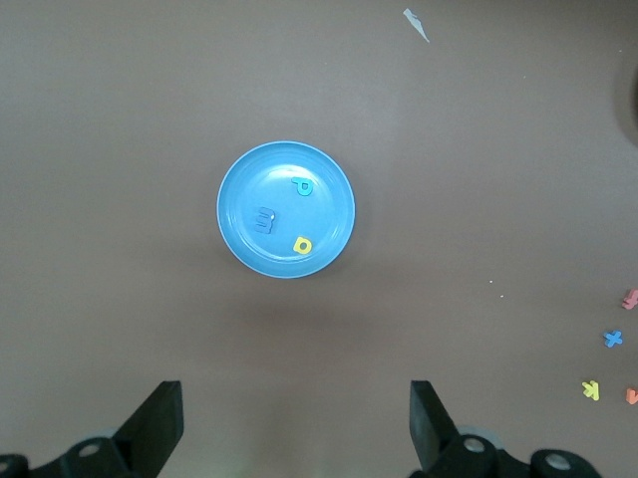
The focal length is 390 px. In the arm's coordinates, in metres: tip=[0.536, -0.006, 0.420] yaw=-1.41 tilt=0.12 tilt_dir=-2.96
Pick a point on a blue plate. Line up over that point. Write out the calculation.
Blue plate: pixel (286, 198)
Where the gripper would land: (314, 226)
Offset right in the picture ≈ -0.040 m
Offset up in the picture ≈ 0.041 m
Picture right, in the arm's axes = (cos(yaw), sin(yaw)) = (cos(-1.41), sin(-1.41)) = (0.160, -0.987)
Picture up, in the arm's axes = (-sin(yaw), cos(yaw)) = (0.987, 0.160)
Move = offset right × picture right + offset up × picture up = -0.040 × (0.160, -0.987) + 0.041 × (0.987, 0.160) = (0.034, 0.046) m
New position = tip + move = (0.536, -0.006) + (0.034, 0.046) = (0.570, 0.040) m
Distance to move = √(0.034² + 0.046²) = 0.057 m
Lined up to begin with (within 0.02 m)? 0.057 ≥ 0.02, so no
